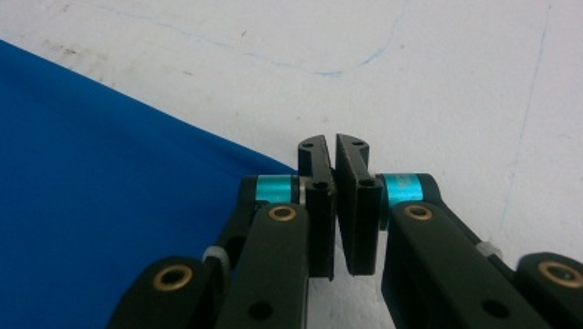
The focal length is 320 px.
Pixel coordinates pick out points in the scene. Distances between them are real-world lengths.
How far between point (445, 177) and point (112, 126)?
0.486 ft

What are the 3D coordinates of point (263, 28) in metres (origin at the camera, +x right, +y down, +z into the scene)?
(-0.016, -0.077, 0.182)

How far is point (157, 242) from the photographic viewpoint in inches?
4.73

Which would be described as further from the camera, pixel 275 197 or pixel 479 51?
pixel 479 51

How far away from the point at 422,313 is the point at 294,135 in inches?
3.84

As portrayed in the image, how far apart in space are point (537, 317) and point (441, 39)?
0.510ft

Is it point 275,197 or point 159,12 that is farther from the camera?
point 159,12

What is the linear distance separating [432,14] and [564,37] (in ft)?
0.214

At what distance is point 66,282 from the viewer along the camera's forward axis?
0.118 meters

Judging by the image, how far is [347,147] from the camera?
9.9 centimetres

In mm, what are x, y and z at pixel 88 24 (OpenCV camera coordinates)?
(-124, -86, 199)

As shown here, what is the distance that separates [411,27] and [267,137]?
10.1 centimetres

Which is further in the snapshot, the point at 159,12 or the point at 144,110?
the point at 159,12

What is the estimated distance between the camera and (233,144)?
0.142 m

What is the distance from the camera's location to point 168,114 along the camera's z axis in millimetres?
158

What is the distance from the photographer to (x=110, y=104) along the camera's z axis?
154mm

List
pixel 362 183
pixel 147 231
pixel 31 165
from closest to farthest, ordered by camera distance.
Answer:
pixel 362 183 < pixel 147 231 < pixel 31 165

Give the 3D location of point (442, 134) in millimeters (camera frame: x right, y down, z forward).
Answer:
(66, -13, 139)

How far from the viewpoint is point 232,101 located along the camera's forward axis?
0.519 ft

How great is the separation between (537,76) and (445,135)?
59mm

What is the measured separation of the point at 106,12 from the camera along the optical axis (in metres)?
0.203

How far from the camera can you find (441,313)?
51 millimetres

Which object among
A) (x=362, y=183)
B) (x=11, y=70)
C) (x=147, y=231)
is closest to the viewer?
(x=362, y=183)
